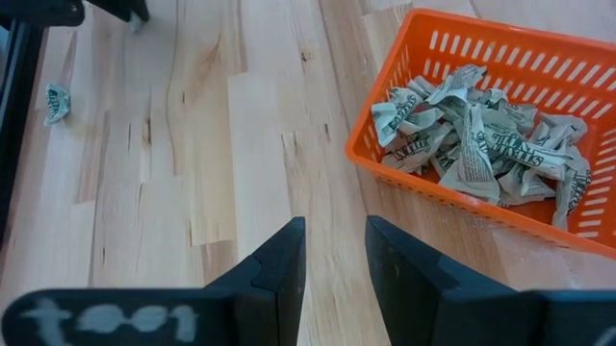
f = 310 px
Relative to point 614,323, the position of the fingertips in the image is higher.
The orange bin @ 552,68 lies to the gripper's right.
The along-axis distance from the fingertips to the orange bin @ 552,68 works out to 4.0 inches.
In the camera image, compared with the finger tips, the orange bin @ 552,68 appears higher.
